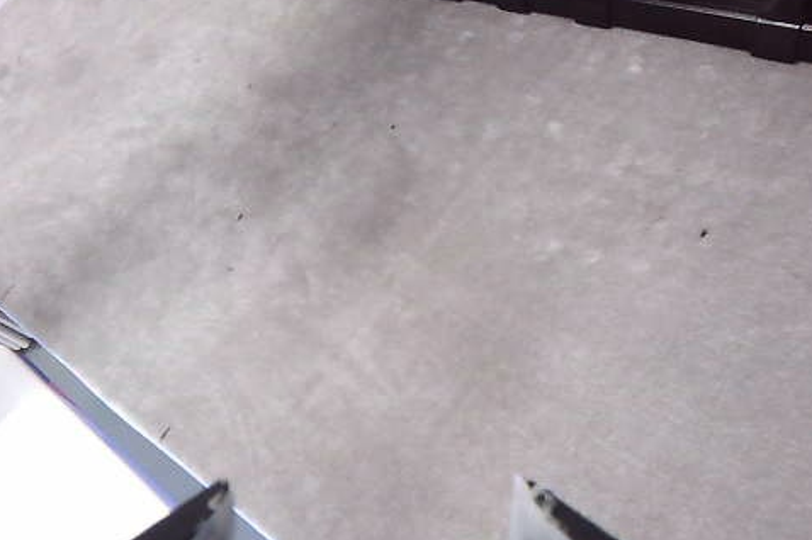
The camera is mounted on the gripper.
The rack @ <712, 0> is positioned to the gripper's right.
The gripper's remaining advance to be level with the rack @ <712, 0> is 13.8 in.
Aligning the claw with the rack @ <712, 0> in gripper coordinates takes 7.1 in right and 3.9 in up.
